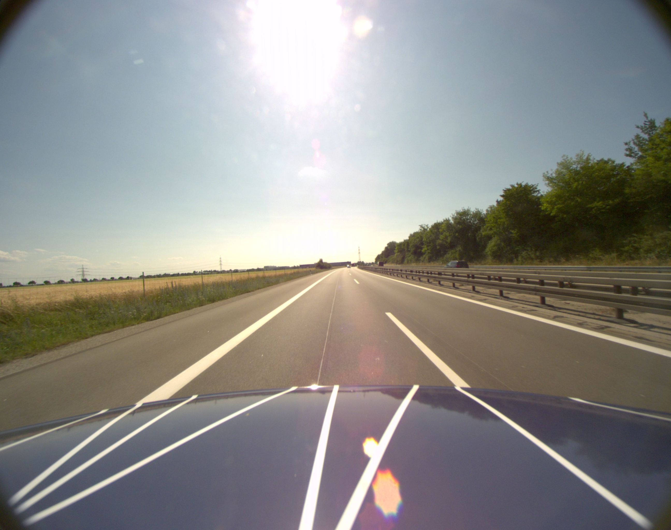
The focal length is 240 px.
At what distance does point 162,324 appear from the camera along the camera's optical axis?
298 inches

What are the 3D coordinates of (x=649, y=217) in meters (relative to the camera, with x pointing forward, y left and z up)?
(19.54, -25.96, 4.14)

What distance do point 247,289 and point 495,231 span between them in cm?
3861

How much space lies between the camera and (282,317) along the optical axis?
7678mm

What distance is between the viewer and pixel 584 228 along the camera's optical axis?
81.4ft

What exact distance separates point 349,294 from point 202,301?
7.19 metres

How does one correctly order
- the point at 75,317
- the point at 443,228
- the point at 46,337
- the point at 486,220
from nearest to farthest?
the point at 46,337
the point at 75,317
the point at 486,220
the point at 443,228

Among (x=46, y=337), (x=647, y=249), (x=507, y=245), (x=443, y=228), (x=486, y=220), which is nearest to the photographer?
(x=46, y=337)

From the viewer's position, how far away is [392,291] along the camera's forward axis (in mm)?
14078

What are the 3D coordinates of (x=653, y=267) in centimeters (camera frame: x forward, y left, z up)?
(1736, -2334, -2)

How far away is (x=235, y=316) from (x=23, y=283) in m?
6.03

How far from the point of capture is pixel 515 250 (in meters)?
33.1

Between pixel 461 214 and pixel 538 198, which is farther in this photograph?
pixel 461 214

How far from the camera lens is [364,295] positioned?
40.7ft

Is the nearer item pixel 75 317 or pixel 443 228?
pixel 75 317

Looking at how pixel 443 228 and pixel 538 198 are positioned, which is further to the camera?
pixel 443 228

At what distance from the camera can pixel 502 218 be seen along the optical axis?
110 ft

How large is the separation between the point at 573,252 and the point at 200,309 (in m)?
34.5

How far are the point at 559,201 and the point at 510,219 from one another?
5987 mm

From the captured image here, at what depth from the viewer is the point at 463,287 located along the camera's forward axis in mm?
13975

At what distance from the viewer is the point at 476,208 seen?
47.8 meters

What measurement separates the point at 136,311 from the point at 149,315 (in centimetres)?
48

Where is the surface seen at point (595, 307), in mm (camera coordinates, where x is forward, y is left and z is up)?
(5603, -6151, -955)
